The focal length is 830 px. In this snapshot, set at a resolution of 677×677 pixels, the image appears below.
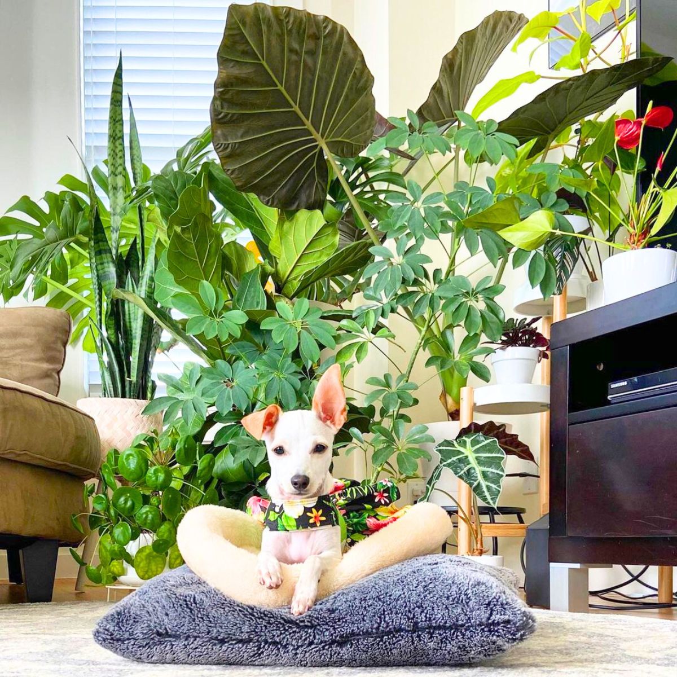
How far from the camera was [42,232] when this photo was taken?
2.60m

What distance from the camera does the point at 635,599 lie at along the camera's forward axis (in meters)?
2.01

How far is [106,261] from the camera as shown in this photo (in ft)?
7.64

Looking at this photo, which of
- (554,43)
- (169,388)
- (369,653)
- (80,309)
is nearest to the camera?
(369,653)

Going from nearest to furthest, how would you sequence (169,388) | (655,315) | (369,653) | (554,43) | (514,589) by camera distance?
(369,653) < (514,589) < (655,315) < (169,388) < (554,43)

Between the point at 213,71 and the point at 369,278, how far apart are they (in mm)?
1483

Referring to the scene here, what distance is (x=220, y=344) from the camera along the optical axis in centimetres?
212

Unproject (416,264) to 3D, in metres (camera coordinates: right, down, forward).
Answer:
(0.18, -0.17, 1.95)

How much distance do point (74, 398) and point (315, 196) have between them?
136cm

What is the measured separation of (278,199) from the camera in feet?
7.20

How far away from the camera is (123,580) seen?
1.89 metres

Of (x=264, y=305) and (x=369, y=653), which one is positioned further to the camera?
(x=264, y=305)

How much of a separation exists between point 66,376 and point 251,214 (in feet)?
3.89

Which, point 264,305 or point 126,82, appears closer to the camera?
point 264,305

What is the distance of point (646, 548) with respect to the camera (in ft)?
4.69

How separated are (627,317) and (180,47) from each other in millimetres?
2447

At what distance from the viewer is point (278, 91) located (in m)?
2.05

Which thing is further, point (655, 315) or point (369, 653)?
point (655, 315)

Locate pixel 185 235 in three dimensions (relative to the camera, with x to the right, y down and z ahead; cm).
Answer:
(-36, -25, 198)

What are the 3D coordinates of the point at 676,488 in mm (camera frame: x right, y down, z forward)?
(552, 245, 1355)

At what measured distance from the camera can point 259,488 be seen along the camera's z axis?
1987 millimetres

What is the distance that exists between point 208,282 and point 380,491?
0.98 m

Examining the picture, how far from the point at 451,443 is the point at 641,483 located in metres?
0.43
